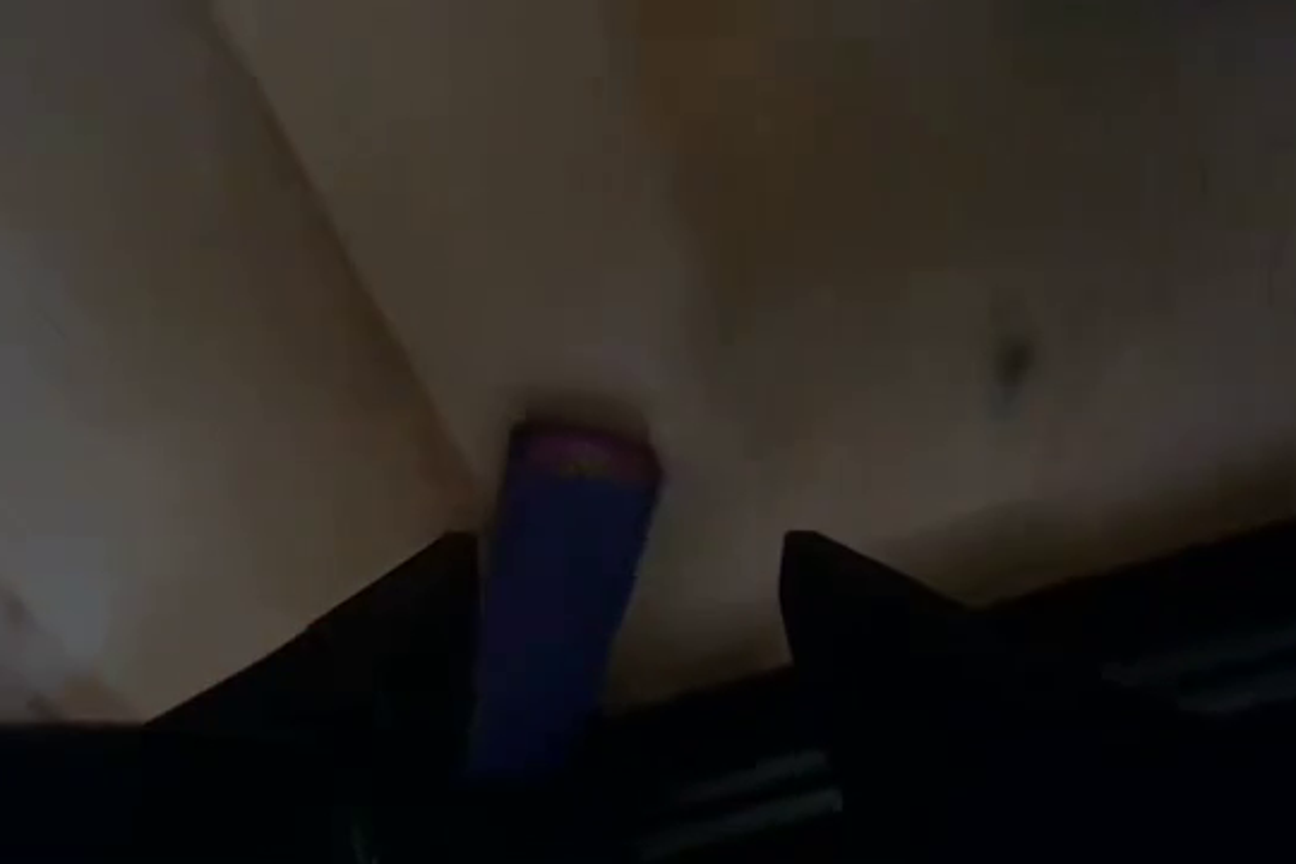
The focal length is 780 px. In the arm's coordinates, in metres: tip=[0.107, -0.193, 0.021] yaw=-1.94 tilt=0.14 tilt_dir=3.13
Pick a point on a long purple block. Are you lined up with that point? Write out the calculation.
Long purple block: at (570, 577)
Spot straight below the gripper: (621, 476)
Gap right in the picture ≈ -0.009 m
Gap up in the picture ≈ -0.019 m
Picture right, in the arm's axes = (cos(yaw), sin(yaw)) = (cos(-1.94), sin(-1.94)) = (-0.361, -0.933)
Picture up, in the arm's axes = (-sin(yaw), cos(yaw)) = (0.933, -0.361)
Move = gap right · picture right + gap up · picture up = -0.009 · (-0.361, -0.933) + (-0.019) · (0.933, -0.361) = (-0.014, 0.015) m
Target = tip + move = (0.107, -0.193) + (-0.014, 0.015) = (0.093, -0.178) m
Distance to move = √((-0.014)² + 0.015²) = 0.021 m
Lined up (within 0.02 m)? 0.021 ≥ 0.02, so no
